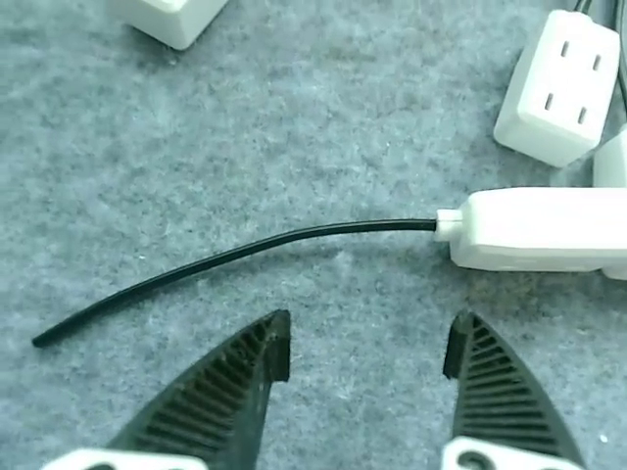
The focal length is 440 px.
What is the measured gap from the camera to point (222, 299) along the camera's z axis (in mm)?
145

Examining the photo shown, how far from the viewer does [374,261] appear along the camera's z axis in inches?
5.91

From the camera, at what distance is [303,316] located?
0.145 meters

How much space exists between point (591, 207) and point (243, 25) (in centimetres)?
13.5

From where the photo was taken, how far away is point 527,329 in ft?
0.485

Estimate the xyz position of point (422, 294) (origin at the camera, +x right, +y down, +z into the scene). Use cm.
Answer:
(3.3, 2.0, 14.9)

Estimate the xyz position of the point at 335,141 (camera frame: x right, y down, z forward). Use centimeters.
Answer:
(0.4, -3.4, 15.9)

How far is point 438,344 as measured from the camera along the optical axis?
145mm

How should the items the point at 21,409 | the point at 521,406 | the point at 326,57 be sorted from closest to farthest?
the point at 521,406, the point at 21,409, the point at 326,57

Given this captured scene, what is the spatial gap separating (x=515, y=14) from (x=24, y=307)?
208mm

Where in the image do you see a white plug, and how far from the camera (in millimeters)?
[538, 229], 129 millimeters

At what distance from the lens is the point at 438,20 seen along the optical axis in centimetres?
17.3

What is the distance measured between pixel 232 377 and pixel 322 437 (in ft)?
0.184

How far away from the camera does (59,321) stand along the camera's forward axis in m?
0.141

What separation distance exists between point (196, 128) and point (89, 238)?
0.169 ft

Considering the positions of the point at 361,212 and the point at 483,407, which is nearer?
the point at 483,407

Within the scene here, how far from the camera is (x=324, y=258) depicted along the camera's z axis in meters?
0.150

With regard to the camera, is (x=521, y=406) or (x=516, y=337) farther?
(x=516, y=337)

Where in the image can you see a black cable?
[234,254]
